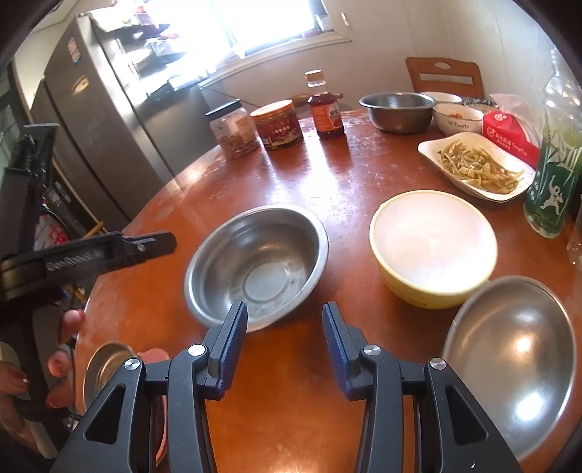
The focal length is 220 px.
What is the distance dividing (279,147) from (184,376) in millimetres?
485

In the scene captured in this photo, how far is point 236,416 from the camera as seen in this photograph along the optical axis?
14.7 cm

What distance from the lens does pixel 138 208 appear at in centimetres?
101.4

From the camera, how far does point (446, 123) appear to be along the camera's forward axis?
0.273 m

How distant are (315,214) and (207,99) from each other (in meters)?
1.327

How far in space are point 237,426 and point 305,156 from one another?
1.401ft

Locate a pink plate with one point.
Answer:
(160, 354)

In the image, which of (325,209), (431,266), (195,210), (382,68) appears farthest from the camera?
(382,68)

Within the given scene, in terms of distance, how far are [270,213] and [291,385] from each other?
173 mm

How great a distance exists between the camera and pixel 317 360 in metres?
0.164

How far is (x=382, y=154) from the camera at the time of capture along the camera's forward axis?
331 millimetres

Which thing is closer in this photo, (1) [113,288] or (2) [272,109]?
(1) [113,288]

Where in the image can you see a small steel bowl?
(513, 360)

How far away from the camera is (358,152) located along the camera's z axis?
357 mm

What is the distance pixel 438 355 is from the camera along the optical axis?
12.9cm

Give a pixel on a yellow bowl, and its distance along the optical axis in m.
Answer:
(433, 247), 0.187 m

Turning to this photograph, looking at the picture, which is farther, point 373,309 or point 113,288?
point 113,288

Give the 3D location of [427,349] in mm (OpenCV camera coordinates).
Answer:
(109, 79, 136)

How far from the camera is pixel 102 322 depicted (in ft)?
0.932

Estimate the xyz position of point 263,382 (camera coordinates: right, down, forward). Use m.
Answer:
(-0.019, 0.113, 0.163)
